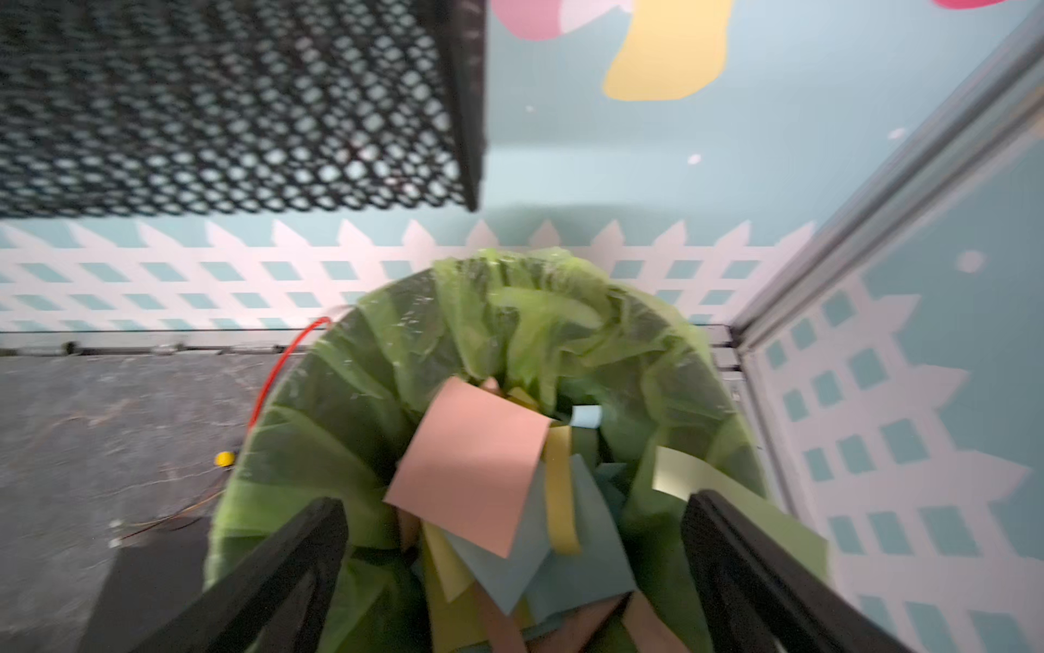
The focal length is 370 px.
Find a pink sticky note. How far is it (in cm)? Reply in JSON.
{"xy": [465, 470], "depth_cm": 21.7}
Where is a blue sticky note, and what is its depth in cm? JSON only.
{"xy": [574, 581], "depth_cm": 22.6}
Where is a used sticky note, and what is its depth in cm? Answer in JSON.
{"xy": [454, 574], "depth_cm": 21.0}
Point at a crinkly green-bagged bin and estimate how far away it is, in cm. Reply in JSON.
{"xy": [530, 320], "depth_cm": 20.6}
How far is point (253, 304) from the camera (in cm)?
42.6
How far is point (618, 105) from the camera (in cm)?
24.1
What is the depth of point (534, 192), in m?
0.299
